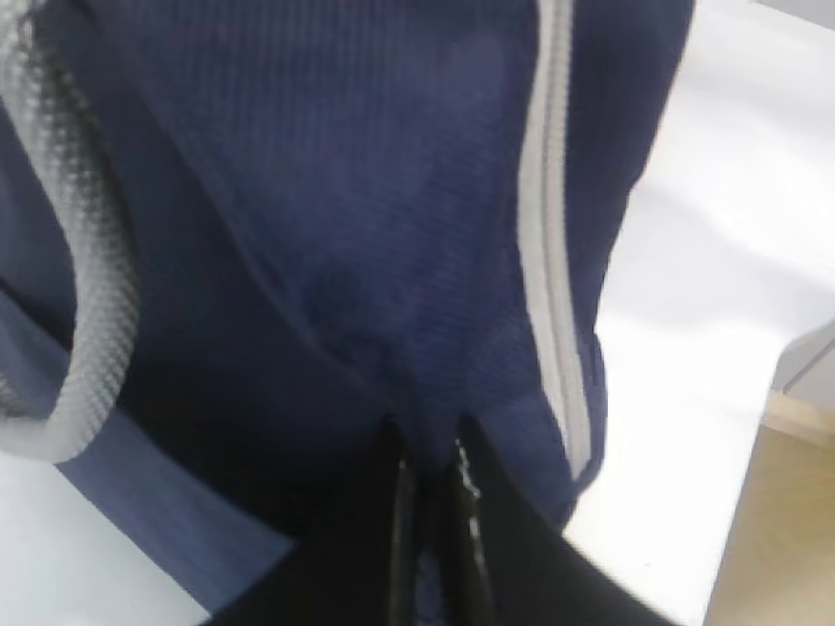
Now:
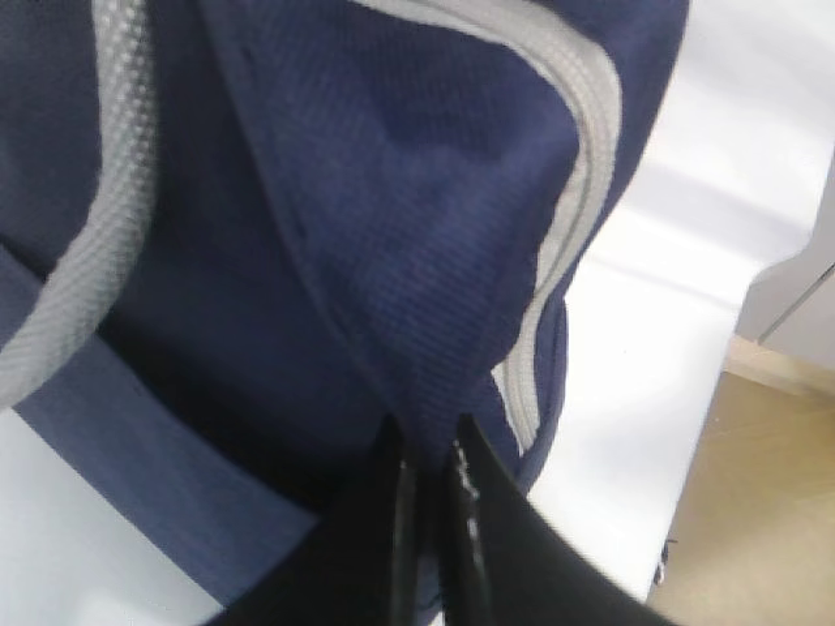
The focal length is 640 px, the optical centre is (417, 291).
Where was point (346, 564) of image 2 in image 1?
on the gripper
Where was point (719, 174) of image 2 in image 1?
[746, 237]
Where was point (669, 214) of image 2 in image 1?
[697, 279]
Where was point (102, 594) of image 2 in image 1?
out of view
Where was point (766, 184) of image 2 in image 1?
[794, 248]
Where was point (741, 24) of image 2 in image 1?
[764, 84]
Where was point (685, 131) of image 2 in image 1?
[711, 193]
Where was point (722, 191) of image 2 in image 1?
[749, 255]
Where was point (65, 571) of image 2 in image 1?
out of view
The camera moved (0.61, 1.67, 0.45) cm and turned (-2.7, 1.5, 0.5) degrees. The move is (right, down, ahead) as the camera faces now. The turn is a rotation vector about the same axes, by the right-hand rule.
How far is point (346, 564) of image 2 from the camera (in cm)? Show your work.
Same point in image 1: it moves with the camera, so can't triangulate
Depth ~ 7.2 cm
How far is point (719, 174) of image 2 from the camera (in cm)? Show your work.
Same point in image 1: (746, 237)
Lens distortion: small
With the camera's turn undone = (746, 237) rotated by (2.7, -1.5, -0.5) degrees = (726, 205)
Disparity in y = 205 - 174 = 31 px
Pixels from centre = 205 - 291 = -86 px
Depth = (focal length * move down - pixels from centre * move ahead) / disparity = (640 * 1.67 - (-86) * 0.45) / 31 = (1068.8 - (-38.7)) / 31 = 1107.5 / 31 = 35.7 cm
